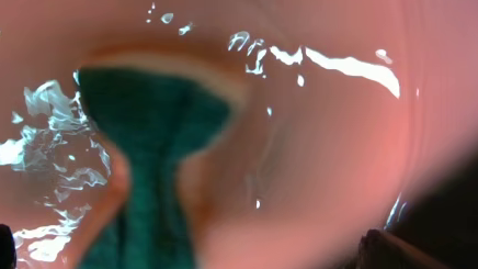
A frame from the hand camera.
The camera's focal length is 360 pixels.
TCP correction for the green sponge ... 1 cm left, then 2 cm up
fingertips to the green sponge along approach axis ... 4 cm
